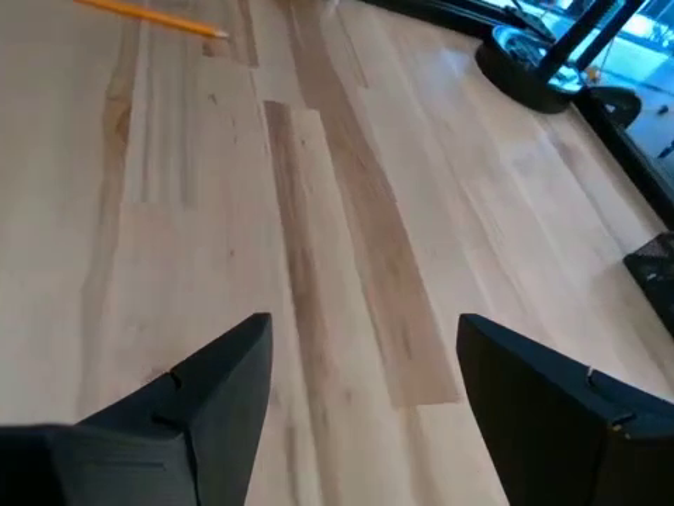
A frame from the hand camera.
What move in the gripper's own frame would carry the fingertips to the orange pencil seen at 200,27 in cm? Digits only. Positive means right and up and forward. [-11.2, +9.9, +30.3]
